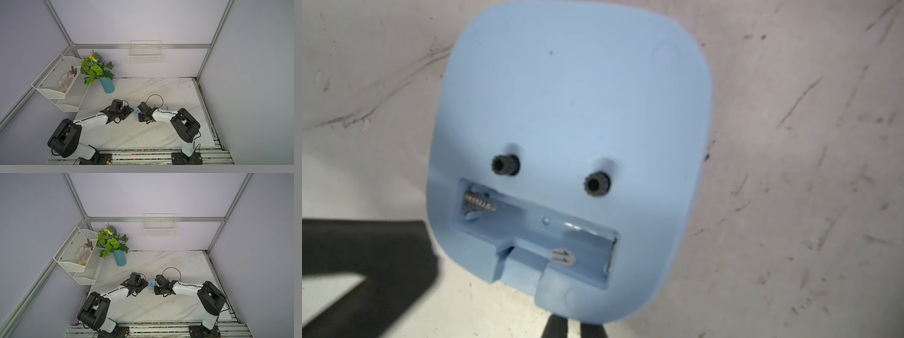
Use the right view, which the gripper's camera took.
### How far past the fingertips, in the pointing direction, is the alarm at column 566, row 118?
1.3cm.

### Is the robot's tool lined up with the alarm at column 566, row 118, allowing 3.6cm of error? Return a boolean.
False

